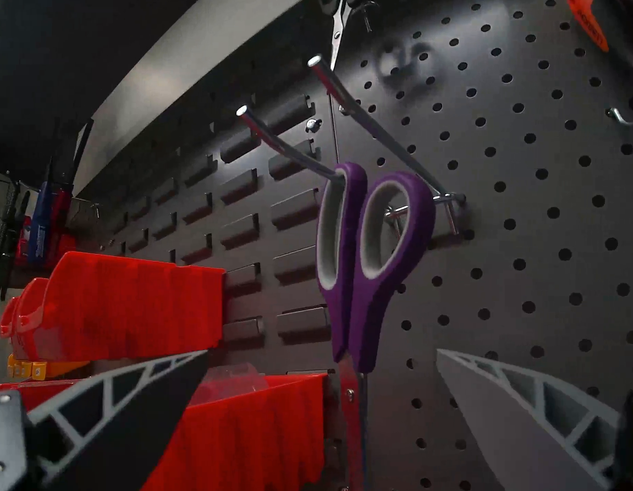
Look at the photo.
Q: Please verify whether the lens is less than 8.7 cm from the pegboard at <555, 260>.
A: no
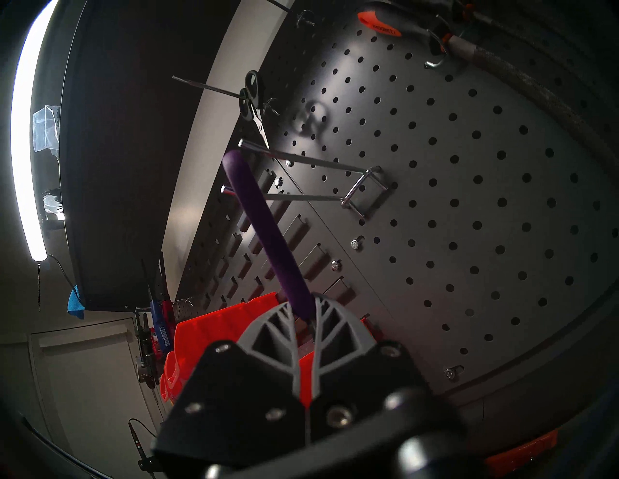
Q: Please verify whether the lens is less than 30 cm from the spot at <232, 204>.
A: no
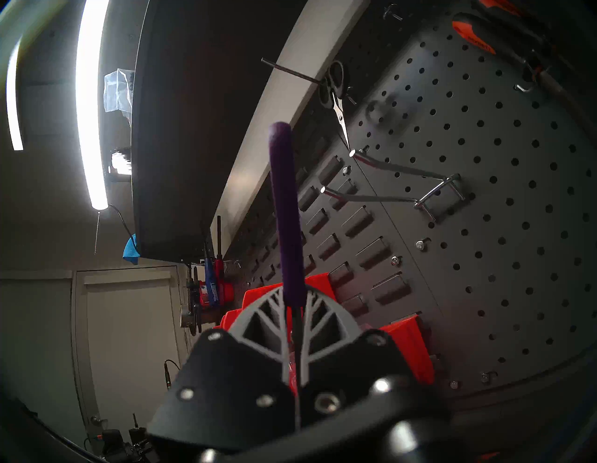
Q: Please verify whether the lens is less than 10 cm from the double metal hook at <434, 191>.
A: no
